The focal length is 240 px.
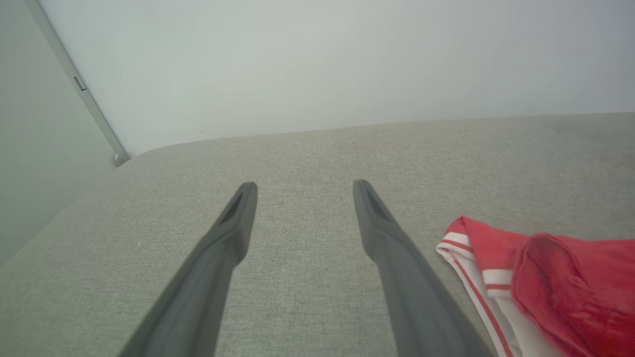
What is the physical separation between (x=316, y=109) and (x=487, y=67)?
40.4 centimetres

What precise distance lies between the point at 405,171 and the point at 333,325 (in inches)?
7.41

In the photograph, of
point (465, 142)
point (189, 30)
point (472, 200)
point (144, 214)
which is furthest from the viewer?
point (189, 30)

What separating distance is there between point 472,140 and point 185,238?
1.254 feet

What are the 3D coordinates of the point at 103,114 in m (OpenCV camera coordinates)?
(-0.629, -0.160, 0.685)

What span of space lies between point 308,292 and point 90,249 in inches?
9.57

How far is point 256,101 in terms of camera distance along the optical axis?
62.6 centimetres

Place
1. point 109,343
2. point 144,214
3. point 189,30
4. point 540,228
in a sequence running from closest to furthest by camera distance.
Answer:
point 109,343 → point 540,228 → point 144,214 → point 189,30

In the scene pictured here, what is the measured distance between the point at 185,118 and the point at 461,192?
68.6 centimetres

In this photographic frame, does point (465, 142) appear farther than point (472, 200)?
Yes

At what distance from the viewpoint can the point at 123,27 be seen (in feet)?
1.784

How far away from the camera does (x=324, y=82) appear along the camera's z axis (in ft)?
1.916

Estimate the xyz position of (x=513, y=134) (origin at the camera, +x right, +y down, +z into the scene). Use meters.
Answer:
(0.283, -0.050, 0.346)

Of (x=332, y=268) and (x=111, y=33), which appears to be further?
(x=111, y=33)

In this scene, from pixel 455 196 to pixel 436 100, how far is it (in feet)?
1.379

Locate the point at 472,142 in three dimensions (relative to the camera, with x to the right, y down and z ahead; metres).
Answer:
(0.214, -0.037, 0.335)

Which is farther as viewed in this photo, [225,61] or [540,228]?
[225,61]

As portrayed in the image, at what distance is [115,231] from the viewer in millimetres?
264

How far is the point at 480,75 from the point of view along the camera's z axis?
1.801 ft

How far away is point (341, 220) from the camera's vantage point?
9.34 inches

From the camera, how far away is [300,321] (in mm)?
168

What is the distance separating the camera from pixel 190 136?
2.301 ft

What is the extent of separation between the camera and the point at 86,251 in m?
0.244
